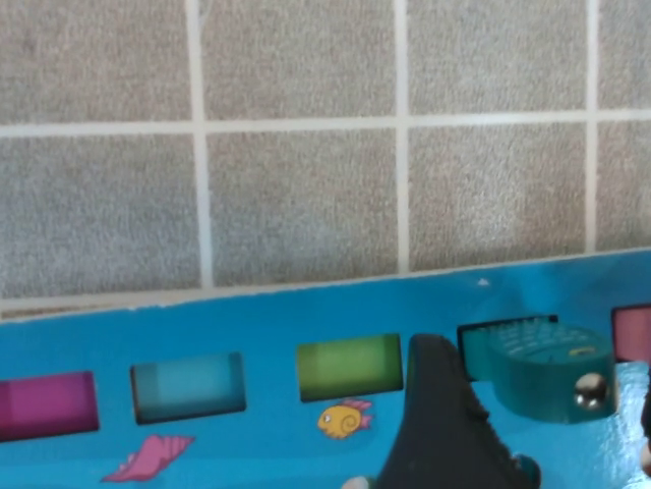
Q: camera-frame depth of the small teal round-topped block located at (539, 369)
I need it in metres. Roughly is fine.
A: 0.12 metres.
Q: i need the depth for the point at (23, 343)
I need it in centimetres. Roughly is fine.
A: 14 centimetres.
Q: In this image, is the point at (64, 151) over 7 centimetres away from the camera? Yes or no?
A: Yes.
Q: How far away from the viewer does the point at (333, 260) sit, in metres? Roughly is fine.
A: 0.15 metres.
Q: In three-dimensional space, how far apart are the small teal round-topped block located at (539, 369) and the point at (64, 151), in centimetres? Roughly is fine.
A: 12 centimetres.
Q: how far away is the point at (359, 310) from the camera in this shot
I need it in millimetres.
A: 143 millimetres.
